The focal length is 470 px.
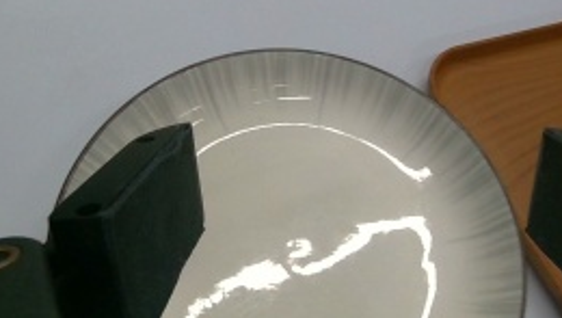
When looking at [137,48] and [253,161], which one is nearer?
[253,161]

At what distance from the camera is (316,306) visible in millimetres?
192

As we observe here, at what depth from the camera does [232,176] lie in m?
0.221

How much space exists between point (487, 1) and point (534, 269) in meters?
0.192

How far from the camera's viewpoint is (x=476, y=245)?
0.198m

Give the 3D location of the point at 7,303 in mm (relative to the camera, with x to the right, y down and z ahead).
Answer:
(-35, 19, 64)

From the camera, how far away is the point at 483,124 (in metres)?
0.250

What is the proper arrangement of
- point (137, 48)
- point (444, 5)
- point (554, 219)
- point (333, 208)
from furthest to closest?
1. point (444, 5)
2. point (137, 48)
3. point (333, 208)
4. point (554, 219)

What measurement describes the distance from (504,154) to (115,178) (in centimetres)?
21.5

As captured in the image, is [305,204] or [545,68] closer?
[305,204]

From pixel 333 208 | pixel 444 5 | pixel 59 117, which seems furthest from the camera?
pixel 444 5

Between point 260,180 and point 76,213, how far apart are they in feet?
0.480

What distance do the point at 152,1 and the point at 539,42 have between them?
24.2 cm

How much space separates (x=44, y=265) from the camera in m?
0.071

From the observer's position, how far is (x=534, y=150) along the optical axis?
0.244m

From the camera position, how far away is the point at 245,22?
0.283m

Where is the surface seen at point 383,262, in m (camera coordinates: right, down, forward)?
(0.046, 0.046, 0.203)

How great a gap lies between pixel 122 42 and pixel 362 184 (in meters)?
0.154

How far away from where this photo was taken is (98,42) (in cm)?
26.8

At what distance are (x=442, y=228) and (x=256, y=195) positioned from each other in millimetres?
87

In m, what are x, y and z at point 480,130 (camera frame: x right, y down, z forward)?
(0.110, -0.016, 0.248)

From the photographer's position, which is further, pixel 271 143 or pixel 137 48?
pixel 137 48

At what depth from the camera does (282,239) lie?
20.7 centimetres
